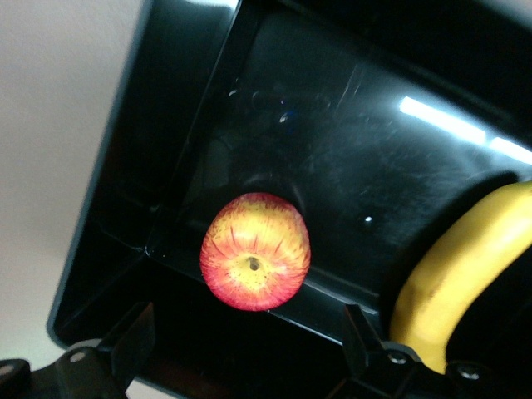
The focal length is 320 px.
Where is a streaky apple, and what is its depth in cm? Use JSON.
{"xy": [255, 250], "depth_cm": 18.7}
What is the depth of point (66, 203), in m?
0.269
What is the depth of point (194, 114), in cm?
23.4
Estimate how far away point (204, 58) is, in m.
0.202
